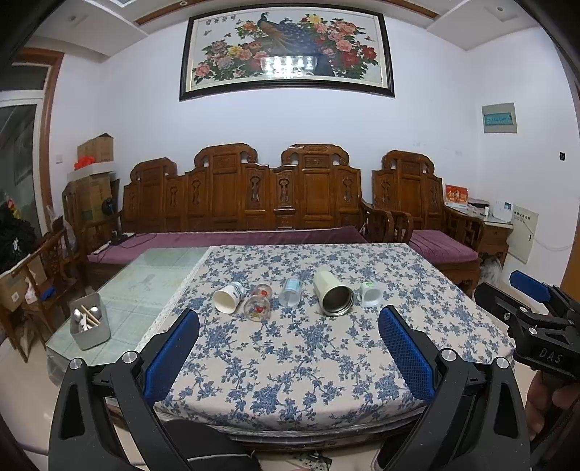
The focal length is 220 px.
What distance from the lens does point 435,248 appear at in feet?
3.934

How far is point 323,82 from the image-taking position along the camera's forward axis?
4.679 feet

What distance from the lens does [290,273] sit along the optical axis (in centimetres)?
80.0

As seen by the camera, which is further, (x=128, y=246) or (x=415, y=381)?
(x=128, y=246)

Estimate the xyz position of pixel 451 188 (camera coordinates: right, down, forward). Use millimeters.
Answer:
(1481, -528, 1606)

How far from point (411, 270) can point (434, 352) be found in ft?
2.743

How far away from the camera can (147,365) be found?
0.210 feet

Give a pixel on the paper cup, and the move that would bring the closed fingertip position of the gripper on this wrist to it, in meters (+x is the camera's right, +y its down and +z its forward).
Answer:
(228, 298), offset (-0.166, 0.105, 0.441)

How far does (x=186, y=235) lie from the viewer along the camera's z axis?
1.582m

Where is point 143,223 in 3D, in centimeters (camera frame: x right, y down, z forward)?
(-133.2, -21.3, 170.2)

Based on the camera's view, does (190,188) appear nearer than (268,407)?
No

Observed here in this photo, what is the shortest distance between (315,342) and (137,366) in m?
0.470

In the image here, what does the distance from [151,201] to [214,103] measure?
100.8 centimetres

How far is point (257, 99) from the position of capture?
149.2cm

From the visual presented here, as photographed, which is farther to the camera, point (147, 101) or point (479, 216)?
point (147, 101)

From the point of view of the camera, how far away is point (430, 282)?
2.265 feet

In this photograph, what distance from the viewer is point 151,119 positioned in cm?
150.5

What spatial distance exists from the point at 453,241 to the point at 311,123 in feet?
4.655
